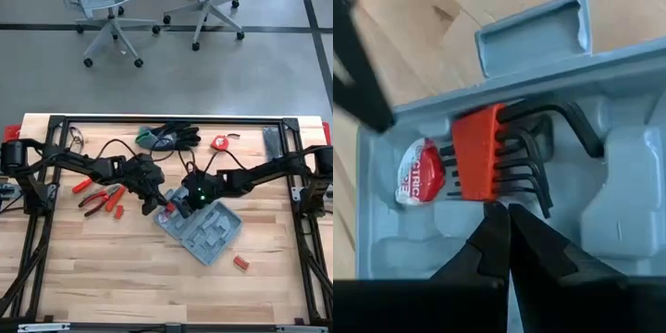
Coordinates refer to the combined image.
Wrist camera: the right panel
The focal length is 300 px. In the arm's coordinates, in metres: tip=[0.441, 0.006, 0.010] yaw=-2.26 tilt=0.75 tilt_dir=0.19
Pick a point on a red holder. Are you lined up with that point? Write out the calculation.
Red holder: at (484, 154)
Spot straight below the gripper: (529, 216)
Gap right in the image: about -0.009 m
Gap up in the image: about 0.024 m
Image right, in the arm's axes = (cos(yaw), sin(yaw)) = (cos(-2.26), sin(-2.26)) = (-0.636, -0.772)
Image up, in the arm's axes = (-sin(yaw), cos(yaw)) = (0.772, -0.636)
Move = gap right * image right + gap up * image up = -0.009 * (-0.636, -0.772) + 0.024 * (0.772, -0.636) = (0.024, -0.008) m
Target = tip + move = (0.441, 0.006) + (0.024, -0.008) = (0.465, -0.002) m
Length of the move = sqrt(0.024^2 + (-0.008)^2) = 0.025 m
Lined up (within 0.02 m)? 0.025 >= 0.02, so no
